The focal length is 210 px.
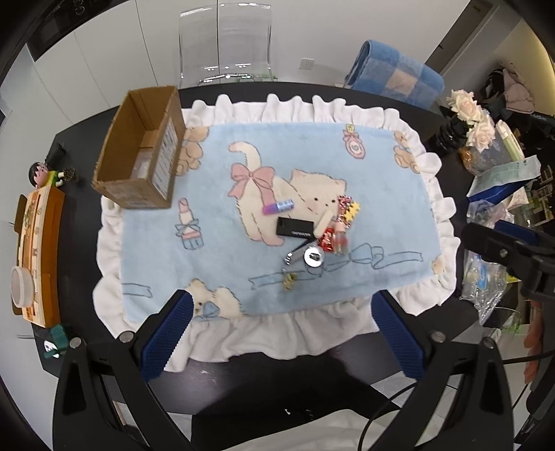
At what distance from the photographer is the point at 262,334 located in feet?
1.074

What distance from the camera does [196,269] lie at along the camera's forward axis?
13.36 inches

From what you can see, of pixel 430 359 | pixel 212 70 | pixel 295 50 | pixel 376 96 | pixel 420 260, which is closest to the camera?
pixel 430 359

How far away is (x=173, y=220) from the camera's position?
13.83 inches

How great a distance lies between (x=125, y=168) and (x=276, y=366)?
1.510ft

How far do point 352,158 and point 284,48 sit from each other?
3.475ft

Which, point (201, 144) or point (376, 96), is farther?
point (376, 96)

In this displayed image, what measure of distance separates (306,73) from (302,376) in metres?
1.573

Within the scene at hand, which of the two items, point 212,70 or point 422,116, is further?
point 212,70

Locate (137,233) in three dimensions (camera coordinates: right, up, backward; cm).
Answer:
(-27.1, -0.8, -33.2)

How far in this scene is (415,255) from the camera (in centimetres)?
41.2

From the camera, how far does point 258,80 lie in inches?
34.57

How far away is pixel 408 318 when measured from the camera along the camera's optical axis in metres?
0.076

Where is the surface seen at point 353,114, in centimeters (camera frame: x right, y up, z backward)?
(19.2, 30.9, -49.0)

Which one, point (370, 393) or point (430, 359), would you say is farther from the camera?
point (370, 393)

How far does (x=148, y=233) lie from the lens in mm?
337

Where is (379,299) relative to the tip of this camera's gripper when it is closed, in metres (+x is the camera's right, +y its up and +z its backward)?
(0.051, -0.002, 0.031)

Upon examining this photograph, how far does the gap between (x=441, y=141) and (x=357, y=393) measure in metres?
0.722

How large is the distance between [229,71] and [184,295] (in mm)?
1152

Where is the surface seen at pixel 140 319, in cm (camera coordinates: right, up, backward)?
(-25.4, -16.1, -29.4)

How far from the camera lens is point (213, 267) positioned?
13.63 inches

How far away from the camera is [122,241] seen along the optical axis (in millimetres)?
321

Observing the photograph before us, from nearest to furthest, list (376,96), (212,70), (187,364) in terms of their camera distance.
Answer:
(187,364) < (376,96) < (212,70)

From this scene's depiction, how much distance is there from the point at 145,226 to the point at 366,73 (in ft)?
2.874

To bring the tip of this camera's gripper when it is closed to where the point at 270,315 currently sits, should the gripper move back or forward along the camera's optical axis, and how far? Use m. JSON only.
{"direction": "forward", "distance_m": 0.209}

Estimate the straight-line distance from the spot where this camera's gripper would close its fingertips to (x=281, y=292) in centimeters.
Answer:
23.4

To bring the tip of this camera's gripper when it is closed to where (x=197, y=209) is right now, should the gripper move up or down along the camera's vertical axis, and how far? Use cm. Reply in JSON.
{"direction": "up", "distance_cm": 7.1}
